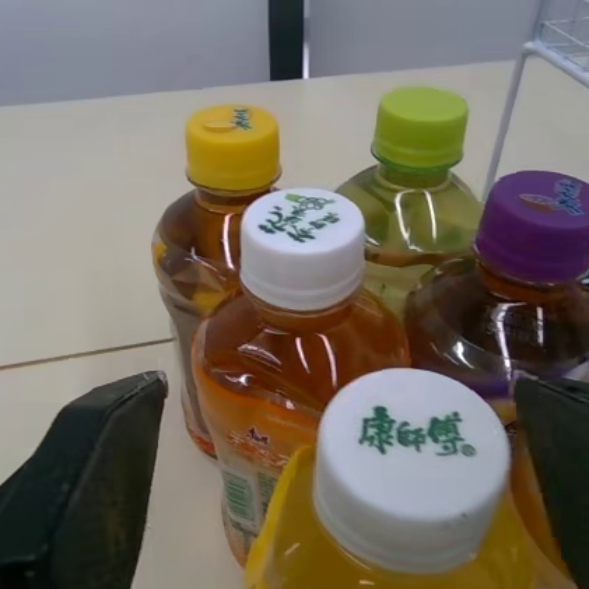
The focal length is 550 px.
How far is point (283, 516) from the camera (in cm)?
10.5
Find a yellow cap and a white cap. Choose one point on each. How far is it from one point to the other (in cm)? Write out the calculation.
Yellow cap: pixel (231, 139), depth ≈ 16.4 cm
White cap: pixel (409, 509), depth ≈ 7.6 cm
Offset across the image ≈ 9.0 cm
Depth offset = 16.4 - 7.6 = 8.8 cm
Straight-line distance = √(offset across the image² + depth offset²) = √(9.0² + 8.8²) = 12.6 cm
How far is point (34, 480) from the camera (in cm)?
6.4
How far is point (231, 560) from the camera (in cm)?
22.7
